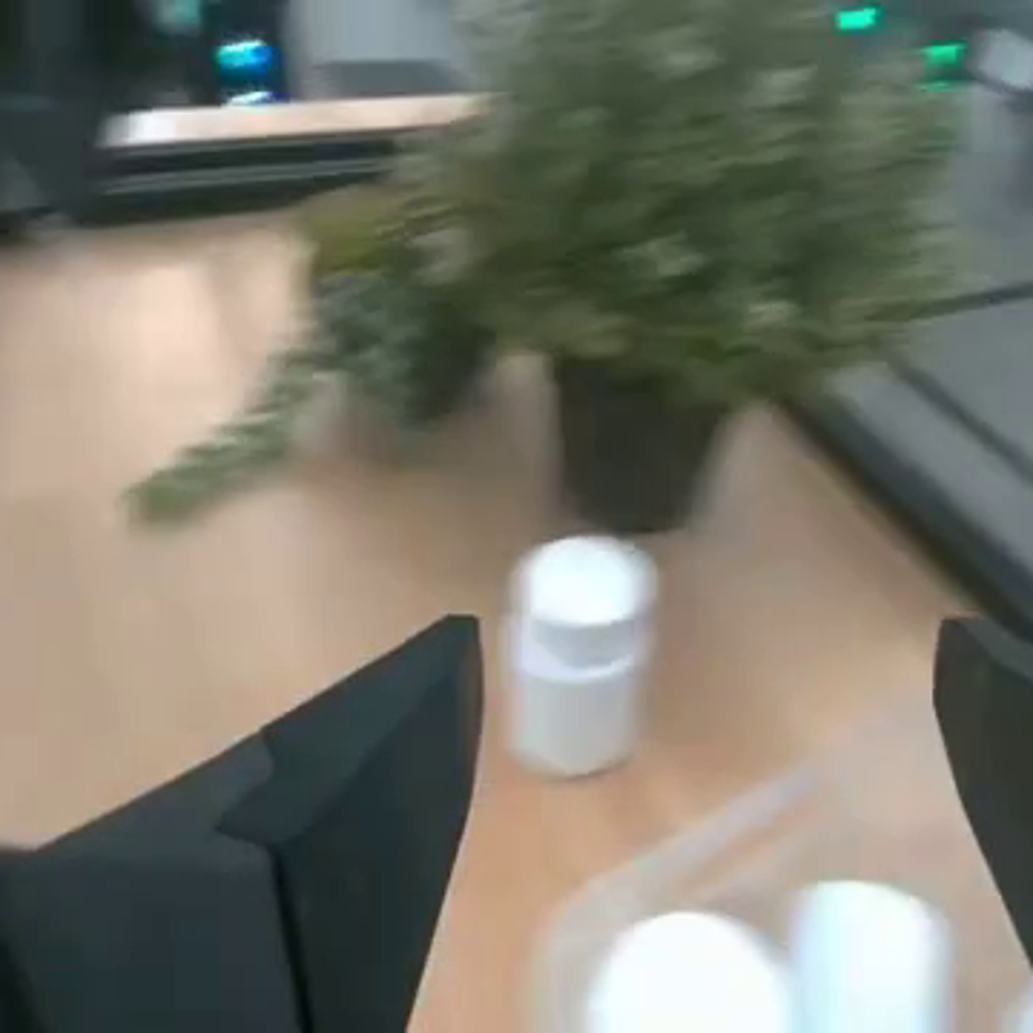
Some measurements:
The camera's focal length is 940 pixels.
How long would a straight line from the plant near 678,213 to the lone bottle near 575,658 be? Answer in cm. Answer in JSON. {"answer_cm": 12.7}
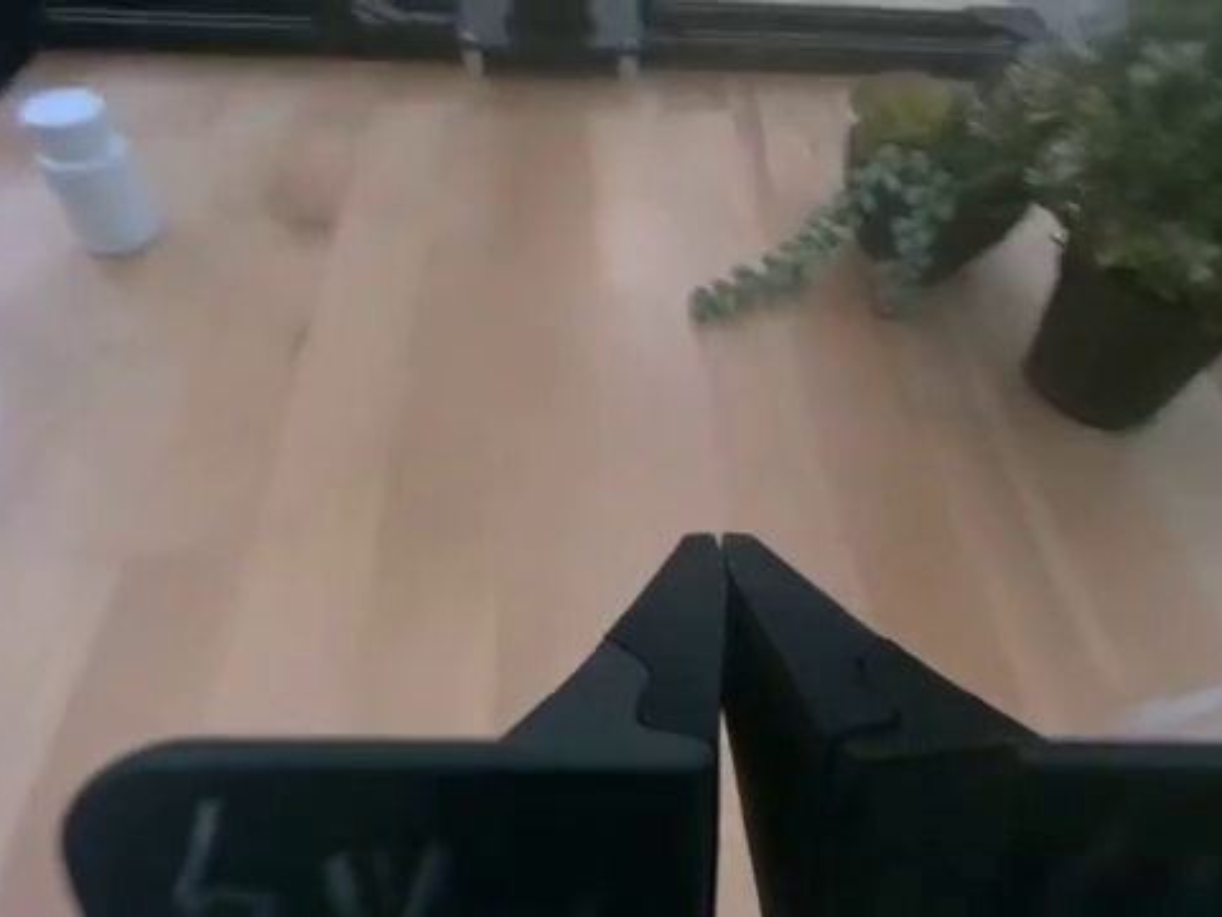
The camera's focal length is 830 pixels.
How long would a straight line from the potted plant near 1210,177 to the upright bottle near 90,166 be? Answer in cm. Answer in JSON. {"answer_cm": 46.3}
